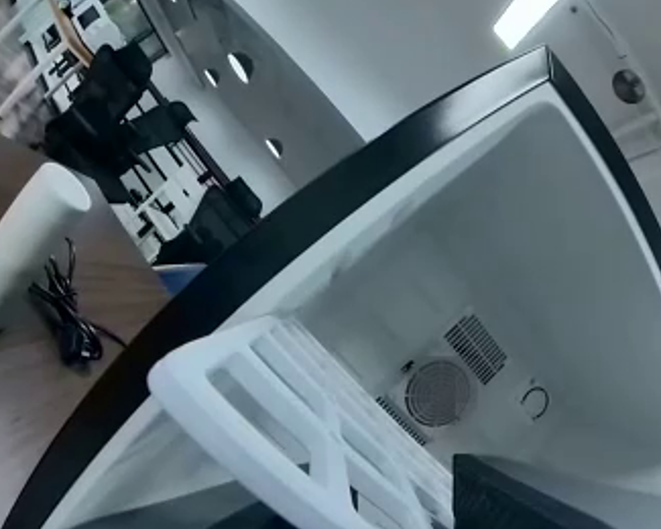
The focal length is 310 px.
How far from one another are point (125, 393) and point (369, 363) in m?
0.25

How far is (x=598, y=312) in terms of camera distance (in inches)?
7.36

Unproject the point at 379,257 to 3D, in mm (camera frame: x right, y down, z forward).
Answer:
(52, -8, 329)

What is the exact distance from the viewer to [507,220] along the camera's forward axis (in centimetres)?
22.6

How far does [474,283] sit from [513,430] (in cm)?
20.7

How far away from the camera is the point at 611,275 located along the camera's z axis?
0.525ft

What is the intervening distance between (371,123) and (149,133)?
1.83 metres

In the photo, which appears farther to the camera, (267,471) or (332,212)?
(332,212)

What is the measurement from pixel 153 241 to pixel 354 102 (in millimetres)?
2046

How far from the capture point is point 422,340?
0.32m

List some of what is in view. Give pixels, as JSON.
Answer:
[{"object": "shelf", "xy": [297, 407]}]

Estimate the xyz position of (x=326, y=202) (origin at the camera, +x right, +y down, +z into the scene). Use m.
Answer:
(-0.002, -0.025, 0.126)

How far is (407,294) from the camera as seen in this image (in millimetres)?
327

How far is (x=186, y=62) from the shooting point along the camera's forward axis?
4.28 m

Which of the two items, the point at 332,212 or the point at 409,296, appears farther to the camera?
the point at 409,296

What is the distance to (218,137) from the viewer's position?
13.510 feet

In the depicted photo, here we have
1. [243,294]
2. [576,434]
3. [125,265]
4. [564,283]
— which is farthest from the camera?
[125,265]

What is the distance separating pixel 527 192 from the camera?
0.19m
